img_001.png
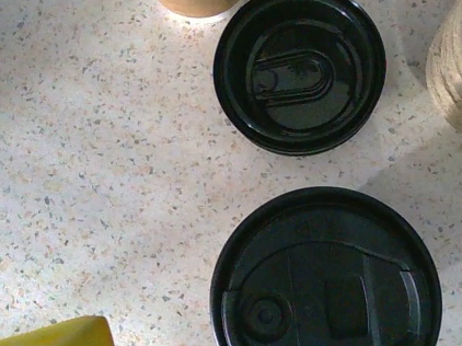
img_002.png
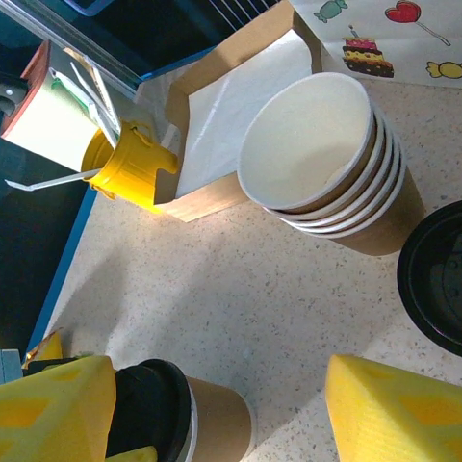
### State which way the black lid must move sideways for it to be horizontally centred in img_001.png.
Left.

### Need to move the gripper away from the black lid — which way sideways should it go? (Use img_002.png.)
Left.

